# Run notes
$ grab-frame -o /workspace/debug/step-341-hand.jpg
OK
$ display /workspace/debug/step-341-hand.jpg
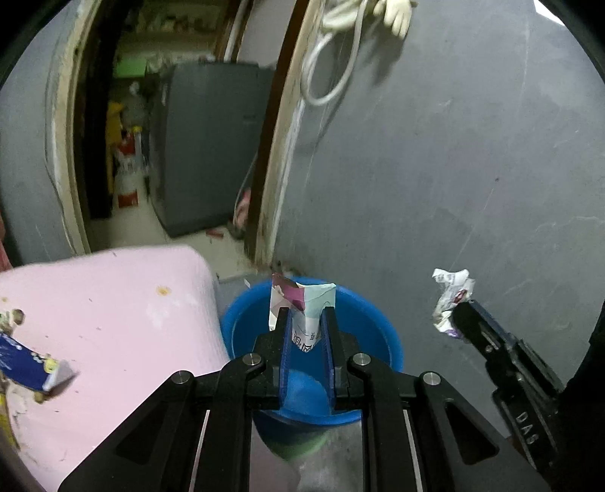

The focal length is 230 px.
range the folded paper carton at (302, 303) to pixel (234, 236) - 1110 mm
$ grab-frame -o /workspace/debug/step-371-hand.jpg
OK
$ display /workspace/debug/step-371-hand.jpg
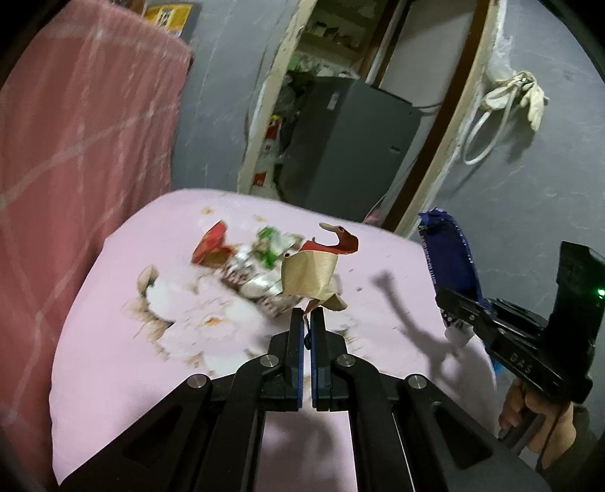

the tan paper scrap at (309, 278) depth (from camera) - 102 mm
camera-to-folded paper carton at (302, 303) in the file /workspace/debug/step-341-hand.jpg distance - 124 mm
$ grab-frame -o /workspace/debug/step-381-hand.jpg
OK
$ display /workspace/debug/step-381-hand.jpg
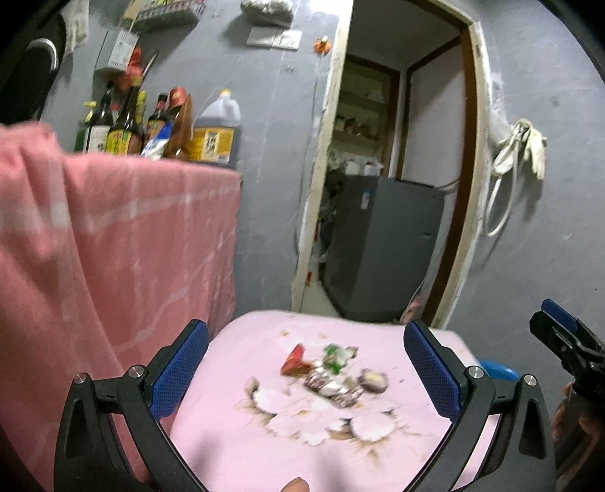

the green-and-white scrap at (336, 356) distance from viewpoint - 297 mm
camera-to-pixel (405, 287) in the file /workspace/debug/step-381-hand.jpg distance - 1274 mm
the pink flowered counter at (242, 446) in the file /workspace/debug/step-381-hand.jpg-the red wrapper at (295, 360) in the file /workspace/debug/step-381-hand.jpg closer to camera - the pink flowered counter
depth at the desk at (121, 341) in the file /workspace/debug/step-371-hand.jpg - 117 mm
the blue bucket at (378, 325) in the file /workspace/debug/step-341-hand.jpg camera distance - 361 mm
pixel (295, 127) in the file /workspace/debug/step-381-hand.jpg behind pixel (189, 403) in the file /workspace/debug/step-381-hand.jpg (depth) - 421 mm
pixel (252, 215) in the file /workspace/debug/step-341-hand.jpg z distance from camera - 939 mm
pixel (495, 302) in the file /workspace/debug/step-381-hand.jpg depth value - 733 mm
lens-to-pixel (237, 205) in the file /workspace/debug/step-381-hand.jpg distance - 573 mm
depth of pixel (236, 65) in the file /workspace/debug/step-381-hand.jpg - 523 mm
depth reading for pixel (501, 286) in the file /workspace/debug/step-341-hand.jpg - 398 mm
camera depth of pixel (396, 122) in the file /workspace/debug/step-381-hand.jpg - 1709 mm
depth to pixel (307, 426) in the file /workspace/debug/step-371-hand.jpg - 118 mm
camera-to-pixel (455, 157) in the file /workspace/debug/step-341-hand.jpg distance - 426 mm
